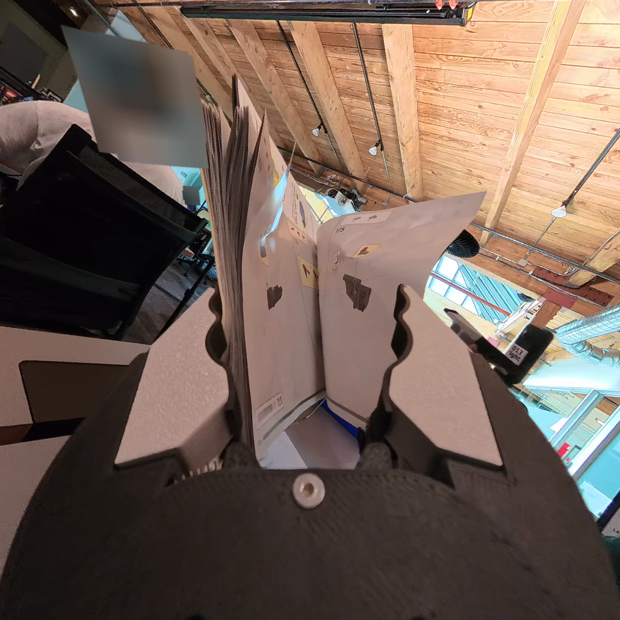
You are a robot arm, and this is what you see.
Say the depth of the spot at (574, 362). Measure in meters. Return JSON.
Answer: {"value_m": 4.82}
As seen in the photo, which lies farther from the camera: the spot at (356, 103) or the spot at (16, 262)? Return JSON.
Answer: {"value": "spot at (356, 103)"}
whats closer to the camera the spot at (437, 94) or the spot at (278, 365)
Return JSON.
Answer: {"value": "spot at (278, 365)"}
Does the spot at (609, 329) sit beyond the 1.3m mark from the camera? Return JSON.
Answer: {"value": true}
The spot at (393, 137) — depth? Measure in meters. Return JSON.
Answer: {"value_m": 3.75}
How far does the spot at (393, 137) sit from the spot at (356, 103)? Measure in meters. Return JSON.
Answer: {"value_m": 0.69}
